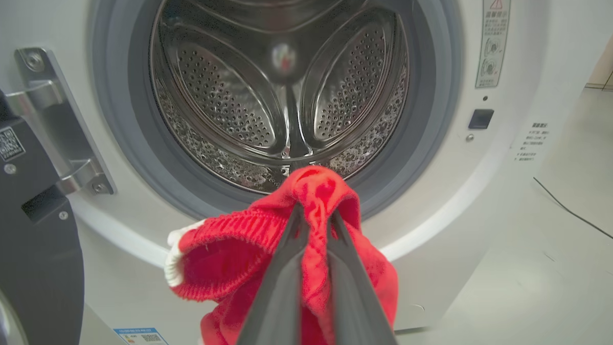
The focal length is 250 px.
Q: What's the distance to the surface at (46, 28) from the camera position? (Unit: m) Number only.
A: 0.171
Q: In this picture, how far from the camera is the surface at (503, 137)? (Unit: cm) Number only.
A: 25.2
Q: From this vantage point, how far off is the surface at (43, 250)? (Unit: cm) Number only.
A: 18.3
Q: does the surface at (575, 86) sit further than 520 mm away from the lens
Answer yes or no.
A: No.
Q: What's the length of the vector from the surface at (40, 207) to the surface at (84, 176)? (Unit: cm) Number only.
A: 4.3
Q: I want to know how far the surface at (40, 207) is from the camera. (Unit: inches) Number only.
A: 7.3
